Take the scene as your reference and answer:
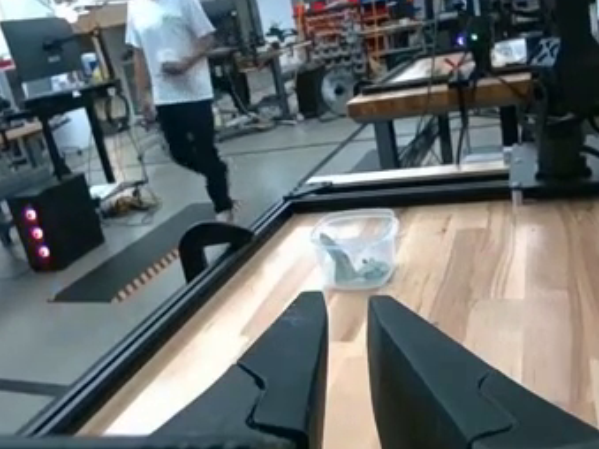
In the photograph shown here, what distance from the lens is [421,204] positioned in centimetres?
77.8

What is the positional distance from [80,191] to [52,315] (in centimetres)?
101.9

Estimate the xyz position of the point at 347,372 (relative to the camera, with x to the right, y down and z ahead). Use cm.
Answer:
(3.8, 11.6, 45.1)

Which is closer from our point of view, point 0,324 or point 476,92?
point 476,92

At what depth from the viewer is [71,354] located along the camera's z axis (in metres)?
2.47

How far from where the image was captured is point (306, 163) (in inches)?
177.79

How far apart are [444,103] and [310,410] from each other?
1791 millimetres

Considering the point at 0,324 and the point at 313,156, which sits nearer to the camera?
the point at 0,324

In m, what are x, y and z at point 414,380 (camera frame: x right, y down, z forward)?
(0.015, 0.021, 0.075)

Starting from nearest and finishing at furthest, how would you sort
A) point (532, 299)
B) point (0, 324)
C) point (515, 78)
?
point (532, 299)
point (515, 78)
point (0, 324)

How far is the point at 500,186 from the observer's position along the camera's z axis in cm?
73.8

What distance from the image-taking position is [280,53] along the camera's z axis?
5677 millimetres

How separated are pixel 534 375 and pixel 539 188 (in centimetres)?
35.6

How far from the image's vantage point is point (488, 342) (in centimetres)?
45.1

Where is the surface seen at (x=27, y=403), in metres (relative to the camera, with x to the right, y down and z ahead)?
(-1.039, 0.685, 2.173)

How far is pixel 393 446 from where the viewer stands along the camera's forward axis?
0.09 metres

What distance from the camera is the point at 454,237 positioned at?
0.66 metres

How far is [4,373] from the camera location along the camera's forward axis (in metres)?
2.44

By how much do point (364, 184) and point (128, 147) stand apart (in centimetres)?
528.2

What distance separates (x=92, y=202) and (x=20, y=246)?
0.82m

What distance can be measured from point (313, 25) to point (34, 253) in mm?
3461

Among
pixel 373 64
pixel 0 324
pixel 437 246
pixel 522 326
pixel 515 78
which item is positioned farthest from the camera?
pixel 373 64

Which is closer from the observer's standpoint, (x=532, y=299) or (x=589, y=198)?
(x=532, y=299)
